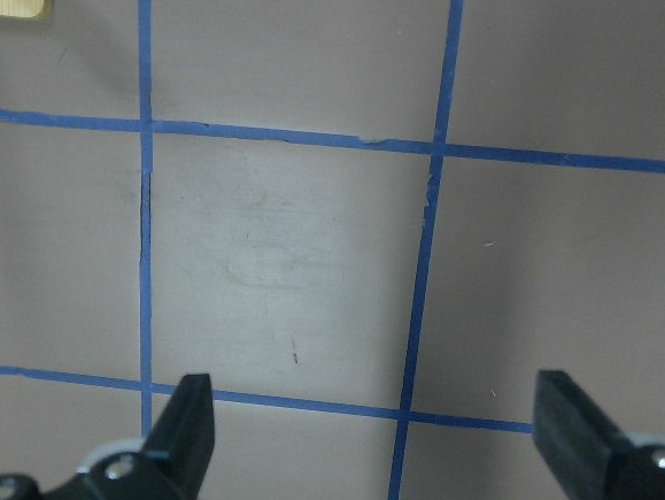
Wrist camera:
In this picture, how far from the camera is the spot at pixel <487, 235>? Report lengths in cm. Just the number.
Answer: 44.0
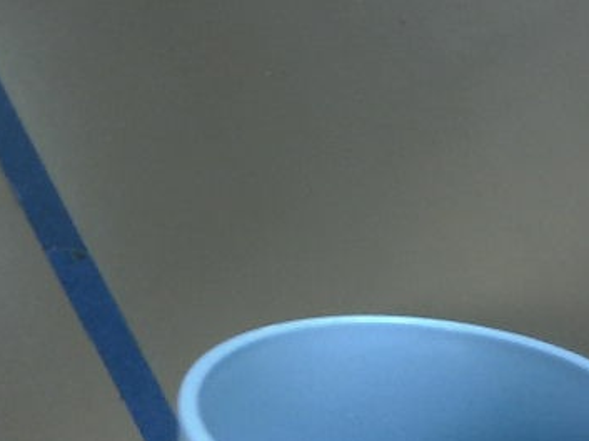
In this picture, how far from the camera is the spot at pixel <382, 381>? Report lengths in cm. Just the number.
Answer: 16.1
